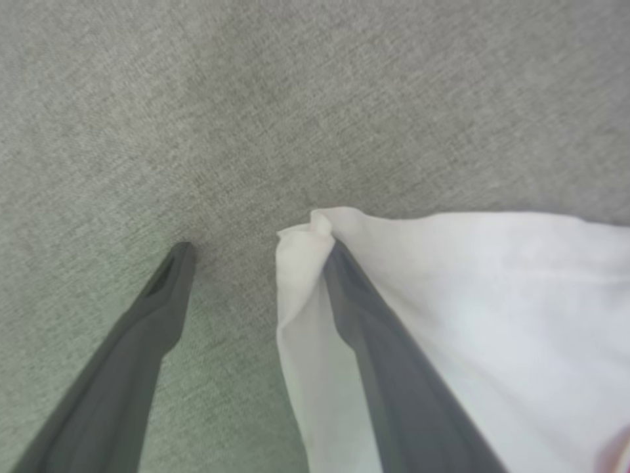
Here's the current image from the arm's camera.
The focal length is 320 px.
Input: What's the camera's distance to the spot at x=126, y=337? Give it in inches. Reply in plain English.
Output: The distance between the lens and the spot at x=126, y=337 is 2.7 inches.
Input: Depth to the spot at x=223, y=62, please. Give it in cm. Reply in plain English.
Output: The spot at x=223, y=62 is at a depth of 8.4 centimeters.
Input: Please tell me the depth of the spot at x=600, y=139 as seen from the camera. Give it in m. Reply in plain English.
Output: The spot at x=600, y=139 has a depth from the camera of 0.088 meters.
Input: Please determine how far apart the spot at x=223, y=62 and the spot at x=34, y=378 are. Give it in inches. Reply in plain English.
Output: The segment joining the spot at x=223, y=62 and the spot at x=34, y=378 has a length of 4.8 inches.
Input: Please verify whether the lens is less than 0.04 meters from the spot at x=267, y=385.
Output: no
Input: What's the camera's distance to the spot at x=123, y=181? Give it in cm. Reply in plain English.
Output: The spot at x=123, y=181 sits 8.9 centimeters from the camera.
